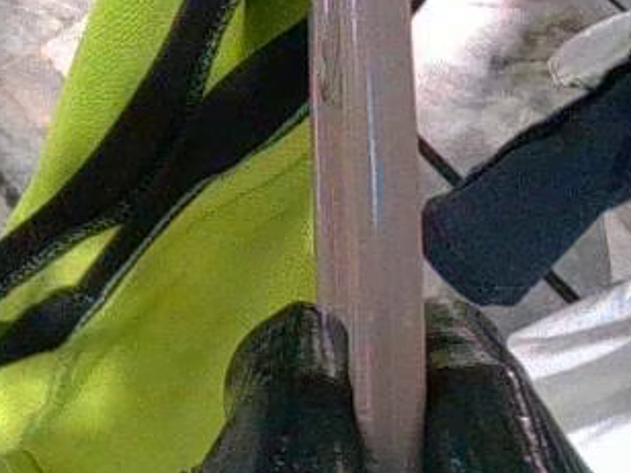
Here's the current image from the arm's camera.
[request] Report the depth value at point (66, 125). A rough figure will do.
[reply] 14 cm
[request] Report the depth value at point (390, 402). A rough figure will do.
[reply] 7 cm
[request] Report the depth value at point (402, 461). A rough figure will do.
[reply] 7 cm
[request] Report the depth value at point (472, 87). A rough figure will do.
[reply] 120 cm
